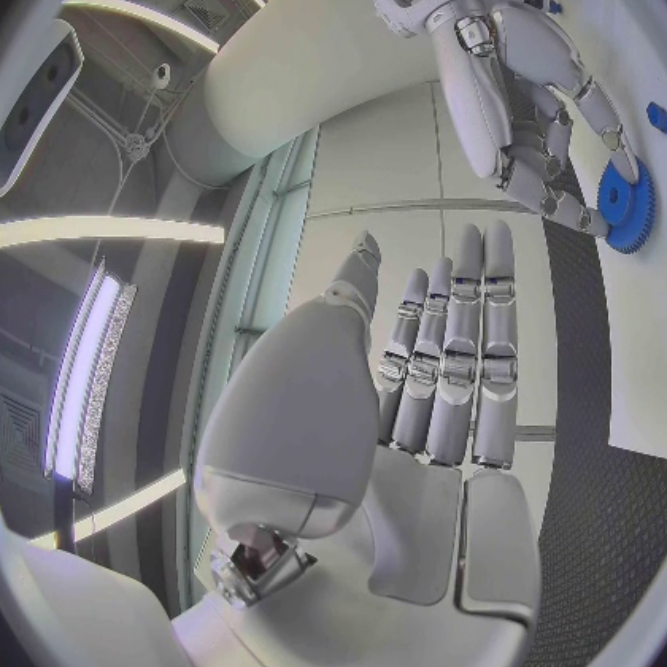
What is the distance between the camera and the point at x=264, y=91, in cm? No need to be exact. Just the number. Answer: 92
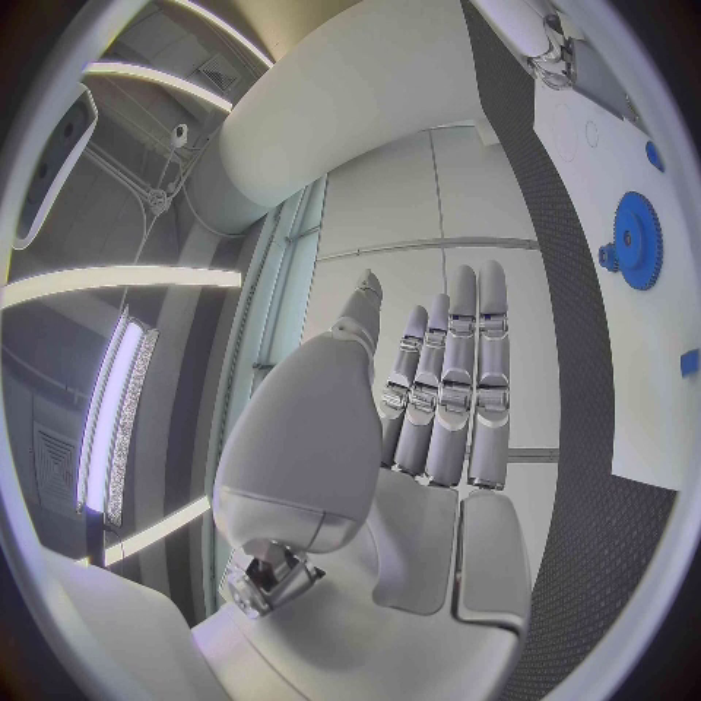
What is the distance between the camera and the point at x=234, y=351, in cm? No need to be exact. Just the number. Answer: 149
